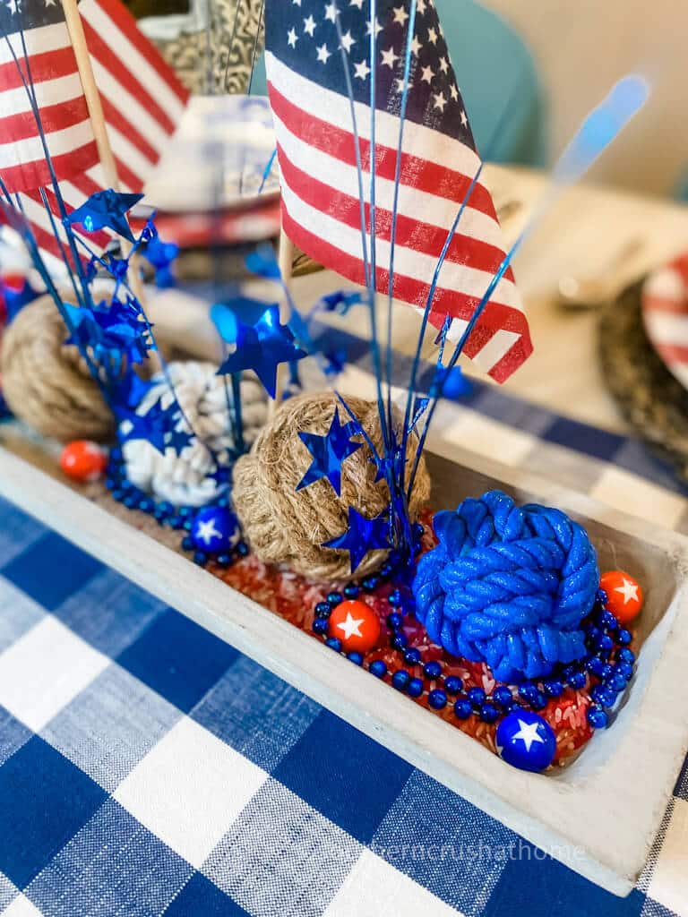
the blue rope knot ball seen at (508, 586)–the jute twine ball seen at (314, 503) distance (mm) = 93
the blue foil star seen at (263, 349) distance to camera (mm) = 401
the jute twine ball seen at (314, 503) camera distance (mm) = 432
